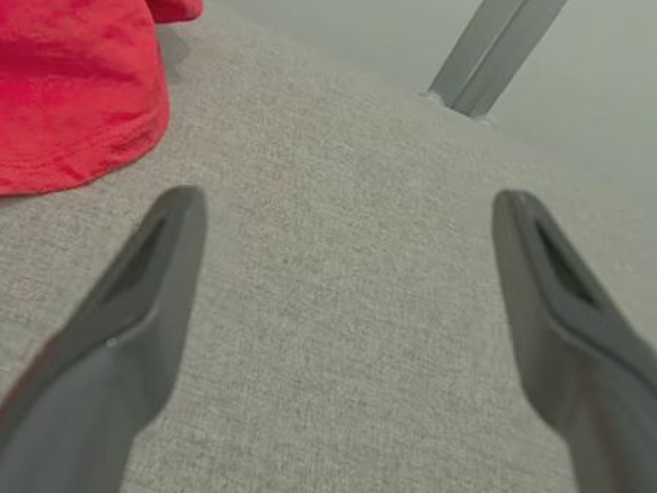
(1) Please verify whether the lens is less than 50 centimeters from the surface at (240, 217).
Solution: yes
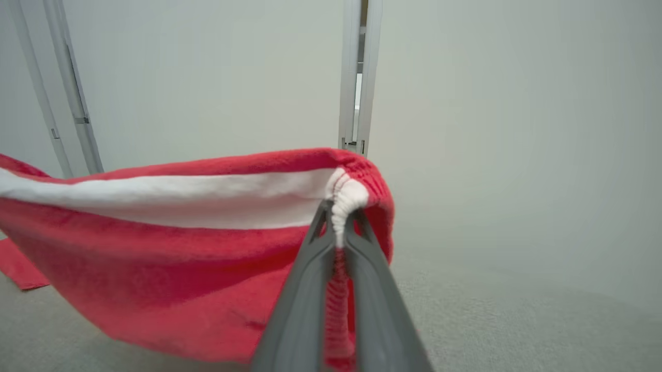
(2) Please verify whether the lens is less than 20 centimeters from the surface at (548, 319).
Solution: no
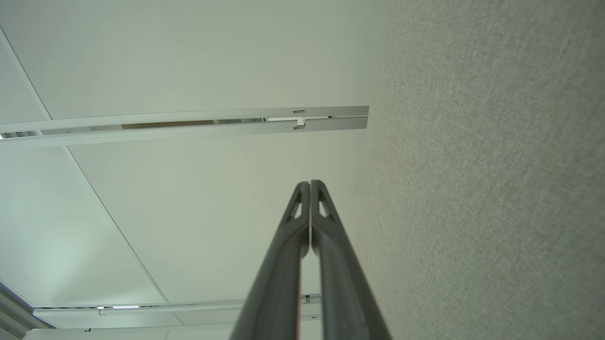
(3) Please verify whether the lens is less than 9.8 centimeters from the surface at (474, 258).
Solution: no
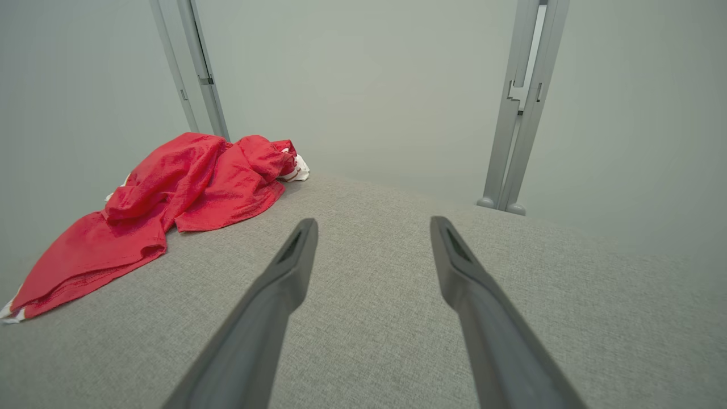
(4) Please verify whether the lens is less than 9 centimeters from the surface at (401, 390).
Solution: no
